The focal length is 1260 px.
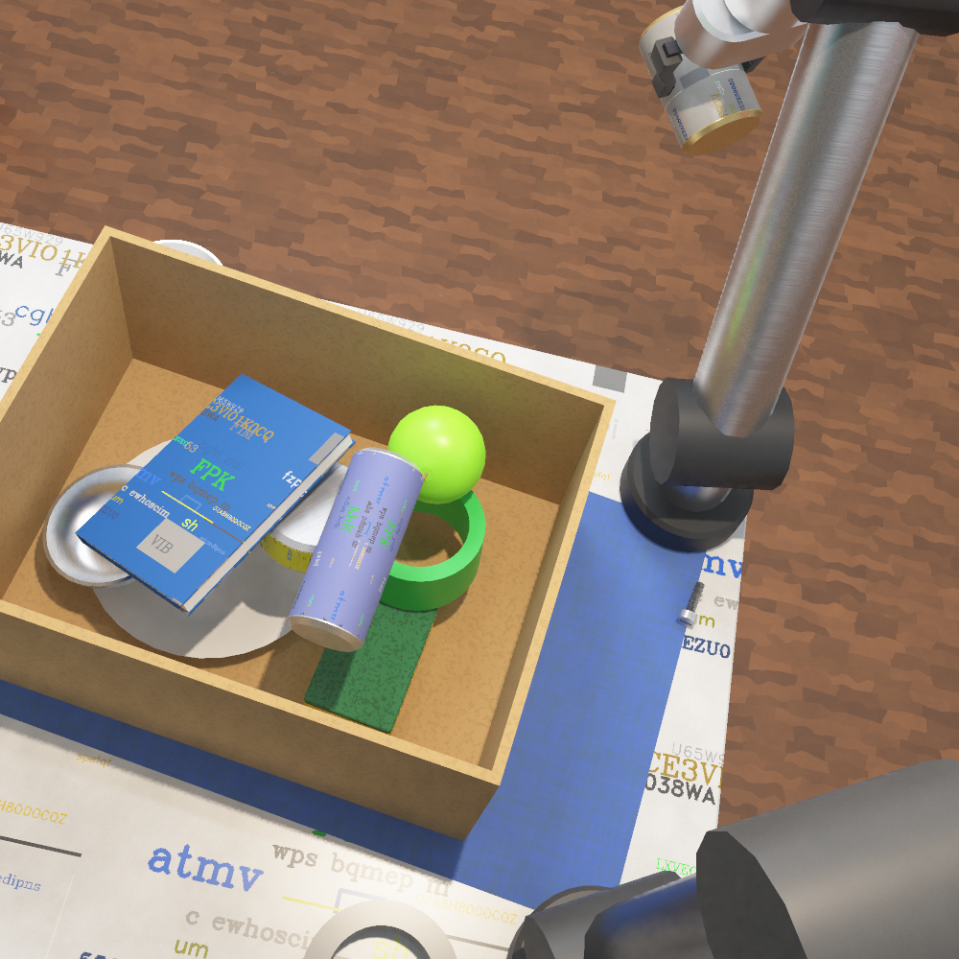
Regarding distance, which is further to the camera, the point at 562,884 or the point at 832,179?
the point at 562,884

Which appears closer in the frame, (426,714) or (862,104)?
(862,104)

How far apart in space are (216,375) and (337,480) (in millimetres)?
203

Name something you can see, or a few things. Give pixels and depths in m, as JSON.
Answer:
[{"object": "can", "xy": [356, 549], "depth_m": 0.835}, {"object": "sponge", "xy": [373, 670], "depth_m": 0.940}]

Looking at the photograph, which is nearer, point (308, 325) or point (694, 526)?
point (308, 325)

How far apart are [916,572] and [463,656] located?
1.217m

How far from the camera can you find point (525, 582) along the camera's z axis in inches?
40.64

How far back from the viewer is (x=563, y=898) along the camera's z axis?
35.03 inches

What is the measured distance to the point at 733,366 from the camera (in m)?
0.915

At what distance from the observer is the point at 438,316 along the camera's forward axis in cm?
208.3

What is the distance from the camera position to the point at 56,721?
36.64 inches

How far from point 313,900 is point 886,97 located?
66.1 cm

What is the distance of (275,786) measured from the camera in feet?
3.056

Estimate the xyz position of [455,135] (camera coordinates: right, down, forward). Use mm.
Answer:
(-44, -619, 2269)

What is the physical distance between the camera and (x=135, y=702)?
0.878 m

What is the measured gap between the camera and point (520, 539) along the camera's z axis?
1.050 meters

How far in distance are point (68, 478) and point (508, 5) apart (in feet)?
5.698

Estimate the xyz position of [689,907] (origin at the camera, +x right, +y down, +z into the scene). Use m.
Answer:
(0.098, 0.200, 0.589)
